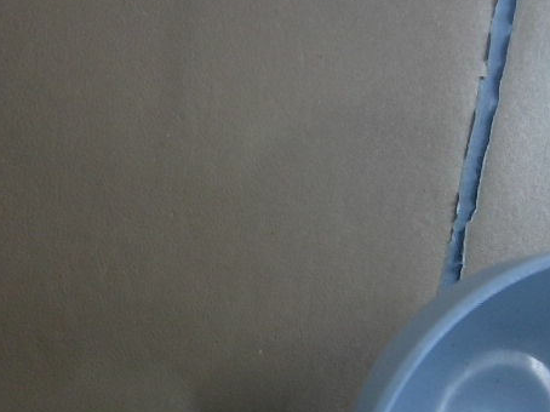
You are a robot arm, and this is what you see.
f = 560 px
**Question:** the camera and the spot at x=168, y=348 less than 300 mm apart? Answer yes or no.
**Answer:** Yes.

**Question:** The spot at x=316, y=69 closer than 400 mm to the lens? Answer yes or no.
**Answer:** Yes.

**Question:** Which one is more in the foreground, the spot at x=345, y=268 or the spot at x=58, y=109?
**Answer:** The spot at x=58, y=109.

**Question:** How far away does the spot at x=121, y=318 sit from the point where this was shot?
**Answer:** 172 mm.

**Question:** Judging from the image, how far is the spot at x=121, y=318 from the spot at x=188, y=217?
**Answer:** 36 mm.

